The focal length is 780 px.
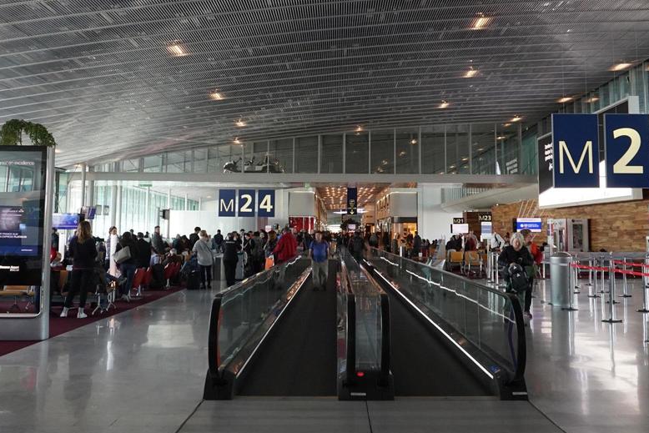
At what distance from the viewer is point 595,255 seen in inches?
750

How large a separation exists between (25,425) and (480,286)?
514 cm

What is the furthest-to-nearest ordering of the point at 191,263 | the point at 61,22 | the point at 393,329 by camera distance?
the point at 191,263, the point at 61,22, the point at 393,329

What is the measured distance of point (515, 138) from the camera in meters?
37.4

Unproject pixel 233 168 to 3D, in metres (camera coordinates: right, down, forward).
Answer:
(-4.35, -2.33, 37.98)

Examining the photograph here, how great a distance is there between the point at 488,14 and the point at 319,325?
9.77 meters

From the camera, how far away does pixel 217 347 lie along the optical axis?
300 inches

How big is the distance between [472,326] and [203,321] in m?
5.98

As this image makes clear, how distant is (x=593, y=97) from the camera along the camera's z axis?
31.4 metres

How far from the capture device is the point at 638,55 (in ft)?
81.9

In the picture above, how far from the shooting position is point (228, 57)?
2257 centimetres

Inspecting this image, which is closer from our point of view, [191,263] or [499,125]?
[191,263]

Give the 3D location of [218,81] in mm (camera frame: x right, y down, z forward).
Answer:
(-3448, -4402, 25318)

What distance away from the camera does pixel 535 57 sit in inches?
959

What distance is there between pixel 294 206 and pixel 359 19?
36010 millimetres

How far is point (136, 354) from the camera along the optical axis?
10.3 meters

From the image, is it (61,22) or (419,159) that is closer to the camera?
(61,22)

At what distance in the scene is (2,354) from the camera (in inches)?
416

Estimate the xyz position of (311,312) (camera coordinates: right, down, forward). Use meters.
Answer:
(-0.26, 1.98, 16.73)

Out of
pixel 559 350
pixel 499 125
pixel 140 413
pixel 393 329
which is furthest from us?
pixel 499 125

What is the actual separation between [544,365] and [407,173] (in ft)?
91.1

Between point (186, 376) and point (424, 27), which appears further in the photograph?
point (424, 27)

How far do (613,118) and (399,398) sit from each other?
567 cm
